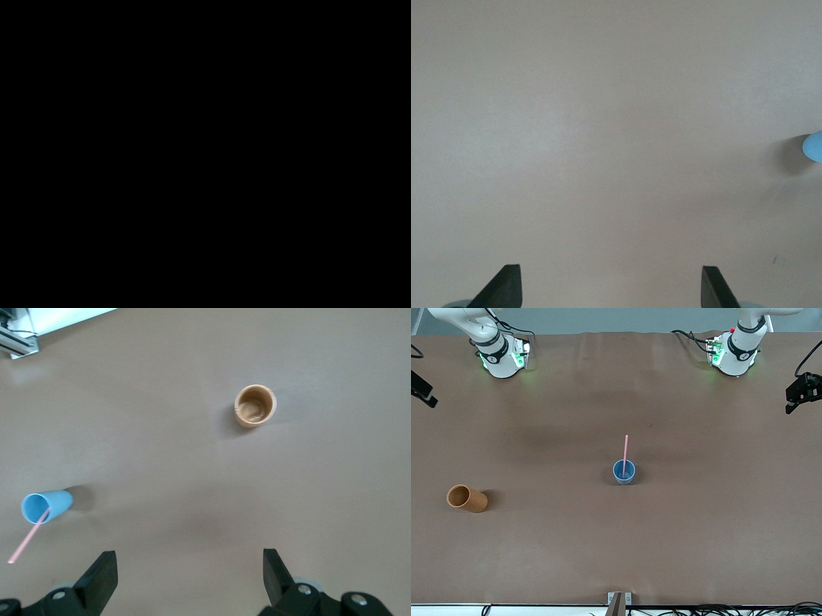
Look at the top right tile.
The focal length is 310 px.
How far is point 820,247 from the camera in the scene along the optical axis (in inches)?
24.71

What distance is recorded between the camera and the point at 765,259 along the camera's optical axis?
633mm

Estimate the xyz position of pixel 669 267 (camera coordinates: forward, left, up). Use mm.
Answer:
(641, -115, -244)

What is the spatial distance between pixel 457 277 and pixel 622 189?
40.3 cm

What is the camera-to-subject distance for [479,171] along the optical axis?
65.0 cm

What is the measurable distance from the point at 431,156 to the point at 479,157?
101 millimetres

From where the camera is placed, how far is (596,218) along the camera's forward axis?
644 mm

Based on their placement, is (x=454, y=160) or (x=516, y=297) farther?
(x=454, y=160)

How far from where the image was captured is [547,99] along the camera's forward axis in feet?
2.101

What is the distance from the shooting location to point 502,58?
64.1 cm

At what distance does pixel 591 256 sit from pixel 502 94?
385 millimetres

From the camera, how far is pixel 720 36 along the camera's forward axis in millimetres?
624

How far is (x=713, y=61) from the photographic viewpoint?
62.6 cm

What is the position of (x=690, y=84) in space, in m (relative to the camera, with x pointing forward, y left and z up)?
(0.629, -0.151, 0.144)

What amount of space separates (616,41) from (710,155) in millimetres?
304

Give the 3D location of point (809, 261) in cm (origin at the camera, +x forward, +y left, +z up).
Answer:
(62.9, -41.9, -23.3)

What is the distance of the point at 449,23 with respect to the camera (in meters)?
0.644

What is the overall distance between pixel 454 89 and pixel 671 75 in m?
0.447

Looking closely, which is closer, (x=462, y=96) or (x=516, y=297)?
(x=516, y=297)

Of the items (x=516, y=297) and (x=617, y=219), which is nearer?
(x=516, y=297)

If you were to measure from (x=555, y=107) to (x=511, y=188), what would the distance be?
0.636 ft
